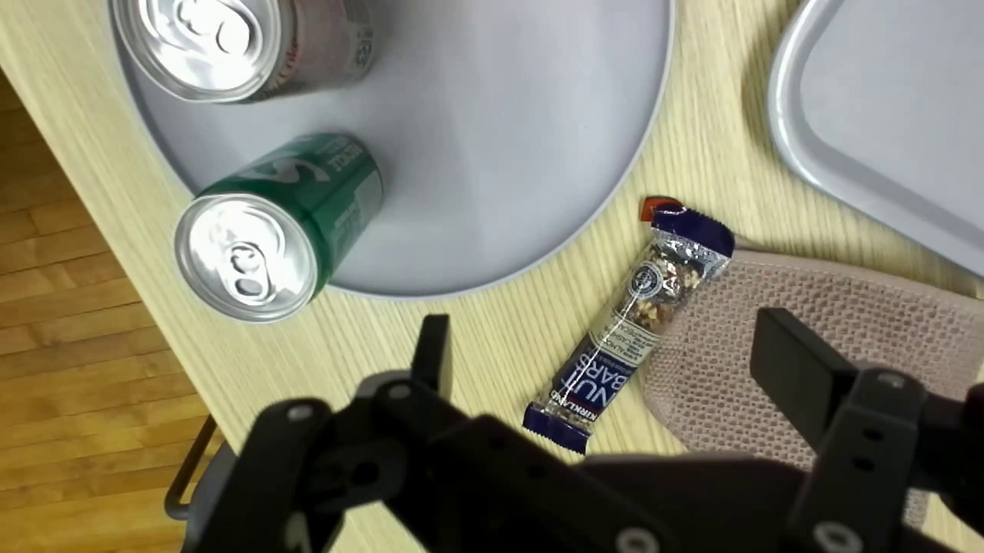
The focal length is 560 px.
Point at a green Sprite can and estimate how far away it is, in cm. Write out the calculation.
Location: (330, 192)
Opposite edges: (245, 168), (324, 286)
Span in pixels = sqrt((324 - 245)^2 + (286 - 168)^2) = 142 px
Actual span: about 5.3 cm
Depth = focal length * actual span / span in pixels = 560 * 5.3 / 142 = 20.9 cm
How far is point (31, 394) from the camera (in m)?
1.277
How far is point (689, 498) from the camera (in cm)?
8.4
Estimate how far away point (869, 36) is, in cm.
26.1
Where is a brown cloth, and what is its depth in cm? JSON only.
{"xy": [884, 308], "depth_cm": 28.2}
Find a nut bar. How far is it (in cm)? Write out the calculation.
Location: (608, 360)
Opposite edges: (557, 443), (705, 216)
Span in pixels = sqrt((705 - 557)^2 + (443 - 216)^2) = 271 px
Actual span: about 15.8 cm
Depth = focal length * actual span / span in pixels = 560 * 15.8 / 271 = 32.6 cm
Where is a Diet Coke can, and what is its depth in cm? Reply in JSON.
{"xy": [327, 47], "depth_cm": 21.1}
